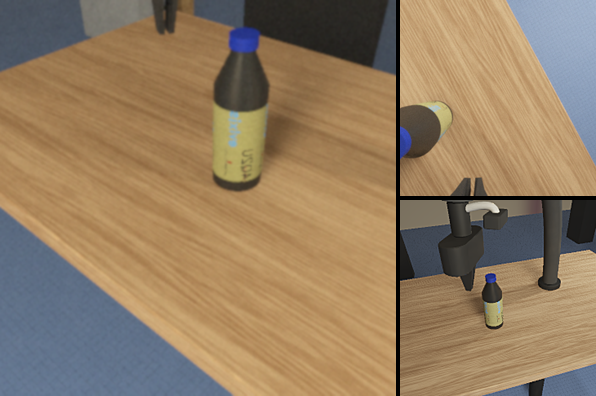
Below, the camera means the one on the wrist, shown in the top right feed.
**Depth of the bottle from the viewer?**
It's about 0.177 m away.

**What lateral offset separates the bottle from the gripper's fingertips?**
0.059 m to the left to line up with the bottle.

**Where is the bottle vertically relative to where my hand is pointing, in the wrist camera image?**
I'd say 0.042 m up.

